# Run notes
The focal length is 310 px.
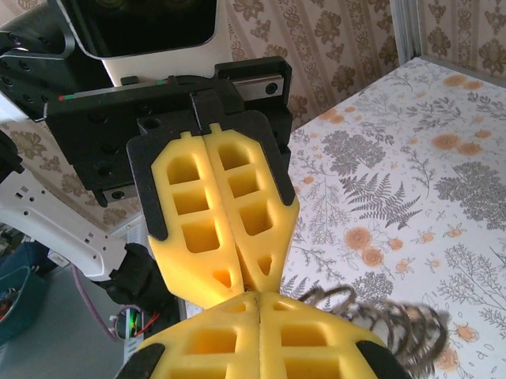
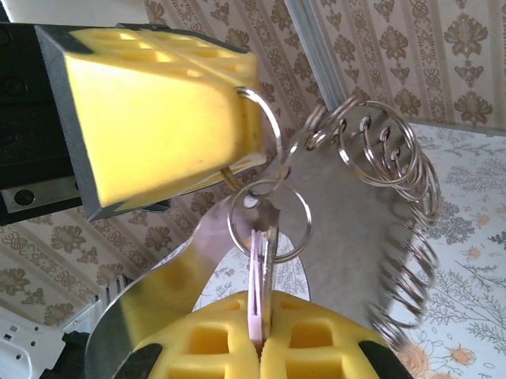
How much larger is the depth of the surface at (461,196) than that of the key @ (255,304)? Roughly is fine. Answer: 40 centimetres.
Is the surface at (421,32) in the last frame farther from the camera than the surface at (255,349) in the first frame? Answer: Yes.
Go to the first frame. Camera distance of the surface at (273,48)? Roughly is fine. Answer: 70 centimetres.
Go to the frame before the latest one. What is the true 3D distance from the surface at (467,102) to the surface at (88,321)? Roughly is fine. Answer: 87 centimetres.
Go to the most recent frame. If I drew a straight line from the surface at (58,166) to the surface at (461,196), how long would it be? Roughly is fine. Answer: 52 centimetres.
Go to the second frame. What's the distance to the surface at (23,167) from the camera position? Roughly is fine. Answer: 11 centimetres.
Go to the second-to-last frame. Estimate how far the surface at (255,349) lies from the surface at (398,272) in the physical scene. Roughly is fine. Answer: 43 centimetres.
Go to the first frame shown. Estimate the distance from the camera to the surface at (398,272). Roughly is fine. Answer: 43 centimetres.
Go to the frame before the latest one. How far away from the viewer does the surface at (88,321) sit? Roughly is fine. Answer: 64 centimetres.
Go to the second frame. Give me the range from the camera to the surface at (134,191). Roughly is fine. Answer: 7 centimetres.
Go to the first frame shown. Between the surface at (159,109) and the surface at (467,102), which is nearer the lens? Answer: The surface at (159,109).
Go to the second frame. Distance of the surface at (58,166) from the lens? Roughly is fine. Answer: 12 centimetres.
